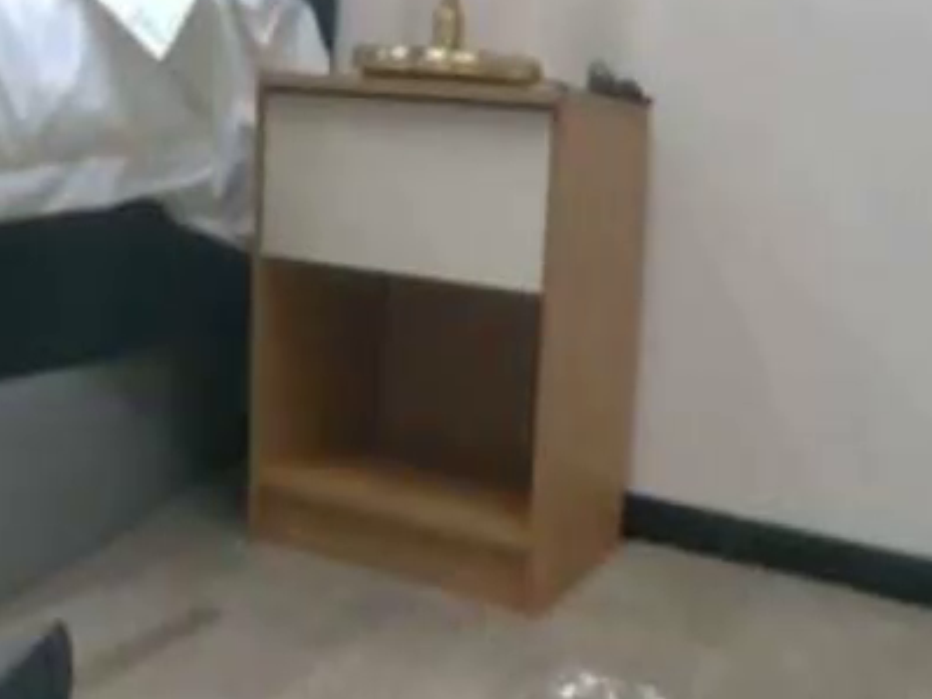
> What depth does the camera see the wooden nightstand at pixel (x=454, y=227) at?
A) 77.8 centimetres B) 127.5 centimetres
B) 127.5 centimetres
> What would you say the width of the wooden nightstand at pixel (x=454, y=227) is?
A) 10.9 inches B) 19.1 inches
B) 19.1 inches
